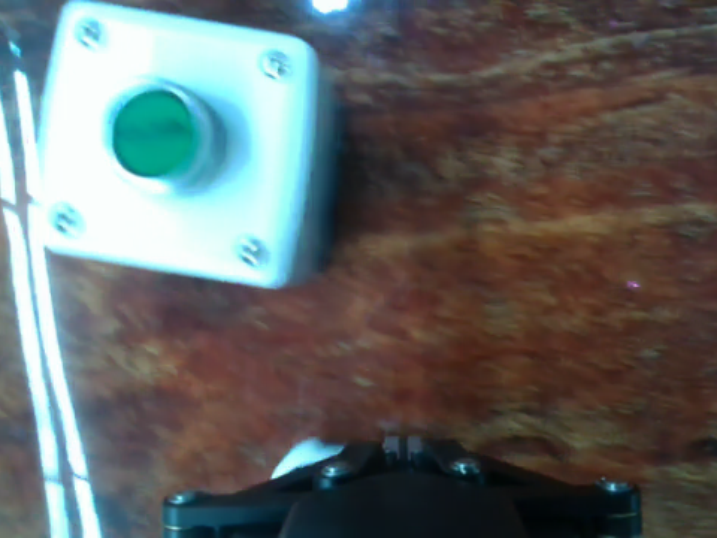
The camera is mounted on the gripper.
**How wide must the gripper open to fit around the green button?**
About 0.022 m, judging by the image.

